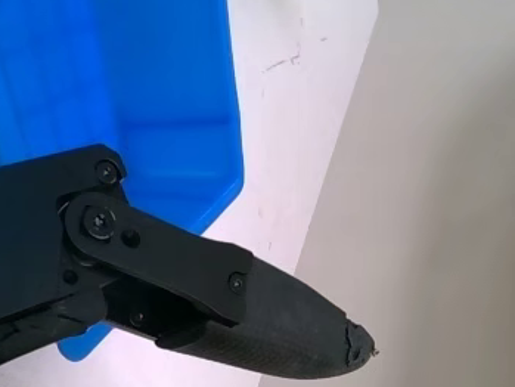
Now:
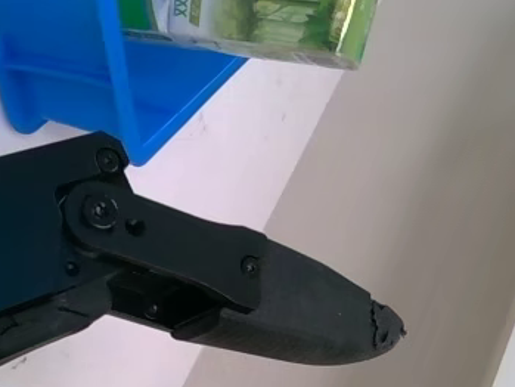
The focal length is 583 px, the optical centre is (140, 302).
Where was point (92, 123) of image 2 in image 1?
hidden
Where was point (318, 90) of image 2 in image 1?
[304, 205]
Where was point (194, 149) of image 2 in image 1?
hidden
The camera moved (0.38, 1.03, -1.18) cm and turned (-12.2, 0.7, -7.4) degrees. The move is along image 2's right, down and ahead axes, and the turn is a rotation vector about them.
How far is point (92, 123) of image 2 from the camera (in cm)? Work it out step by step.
Match in image 1: hidden, so can't triangulate
Depth ≈ 23.8 cm
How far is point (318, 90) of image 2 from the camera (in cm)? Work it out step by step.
Match in image 1: (304, 205)
Lens distortion: small
Corrected for the turn = (304, 205) rotated by (12.2, -0.7, 7.4) degrees = (325, 95)
Parallax in x = 325 - 318 = 7 px, too small to triangulate
Depth ≈ 58.1 cm
